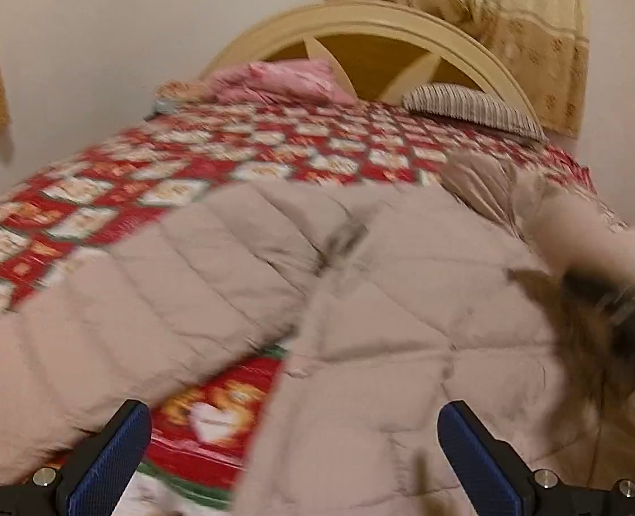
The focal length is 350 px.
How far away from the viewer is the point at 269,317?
217 millimetres

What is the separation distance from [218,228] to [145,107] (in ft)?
5.988

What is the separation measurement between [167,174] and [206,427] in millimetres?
426

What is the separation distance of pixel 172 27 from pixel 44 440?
6.371 feet

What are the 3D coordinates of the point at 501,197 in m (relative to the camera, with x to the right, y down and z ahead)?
(0.220, -0.077, 0.374)

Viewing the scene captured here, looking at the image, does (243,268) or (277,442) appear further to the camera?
(243,268)

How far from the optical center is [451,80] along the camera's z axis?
138.3 cm

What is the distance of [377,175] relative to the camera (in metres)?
0.521

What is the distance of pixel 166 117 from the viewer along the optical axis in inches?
38.15

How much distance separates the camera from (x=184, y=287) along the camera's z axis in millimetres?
223

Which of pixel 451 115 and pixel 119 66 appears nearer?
pixel 451 115

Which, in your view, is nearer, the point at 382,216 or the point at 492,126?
the point at 382,216

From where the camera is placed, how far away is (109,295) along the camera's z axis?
0.207 meters

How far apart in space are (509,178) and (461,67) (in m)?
1.332

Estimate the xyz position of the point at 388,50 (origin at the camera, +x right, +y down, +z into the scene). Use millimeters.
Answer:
(335, -952, 1372)

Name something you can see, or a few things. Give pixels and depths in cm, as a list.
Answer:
- red patterned bed (133, 195): 41.3 cm

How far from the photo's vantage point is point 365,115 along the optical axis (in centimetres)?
107.1

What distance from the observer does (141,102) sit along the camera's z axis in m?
1.632
